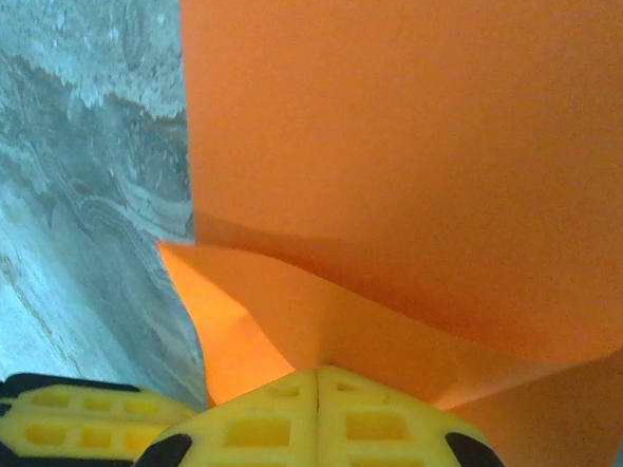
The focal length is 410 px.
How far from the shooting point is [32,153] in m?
0.172

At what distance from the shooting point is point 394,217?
78 millimetres

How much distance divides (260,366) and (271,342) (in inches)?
0.40

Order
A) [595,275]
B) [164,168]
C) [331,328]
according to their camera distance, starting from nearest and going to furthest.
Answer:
[595,275] → [331,328] → [164,168]

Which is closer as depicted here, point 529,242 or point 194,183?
point 529,242

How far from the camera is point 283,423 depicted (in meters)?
0.070

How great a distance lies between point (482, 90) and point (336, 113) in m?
0.027

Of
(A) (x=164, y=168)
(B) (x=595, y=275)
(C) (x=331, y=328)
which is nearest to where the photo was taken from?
(B) (x=595, y=275)

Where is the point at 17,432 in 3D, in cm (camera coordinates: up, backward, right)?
(-5.0, -10.2, -7.3)

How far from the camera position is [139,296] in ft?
0.477

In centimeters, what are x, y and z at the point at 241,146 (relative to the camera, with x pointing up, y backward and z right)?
(2.1, -9.8, -1.7)

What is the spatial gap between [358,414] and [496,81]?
5.9 cm

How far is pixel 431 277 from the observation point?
0.077 metres

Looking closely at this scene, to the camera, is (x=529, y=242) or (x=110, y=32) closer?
(x=529, y=242)

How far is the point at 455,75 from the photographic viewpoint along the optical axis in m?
0.065

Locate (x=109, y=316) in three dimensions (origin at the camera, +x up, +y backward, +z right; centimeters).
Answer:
(-3.3, -16.5, -8.1)

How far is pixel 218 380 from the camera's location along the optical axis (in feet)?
0.415

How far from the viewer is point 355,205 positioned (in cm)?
8.3

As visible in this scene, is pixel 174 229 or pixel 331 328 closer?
pixel 331 328

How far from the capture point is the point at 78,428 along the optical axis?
10.9 cm

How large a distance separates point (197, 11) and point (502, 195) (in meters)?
0.079

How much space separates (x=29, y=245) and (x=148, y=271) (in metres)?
0.107

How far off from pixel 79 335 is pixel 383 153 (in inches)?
6.98
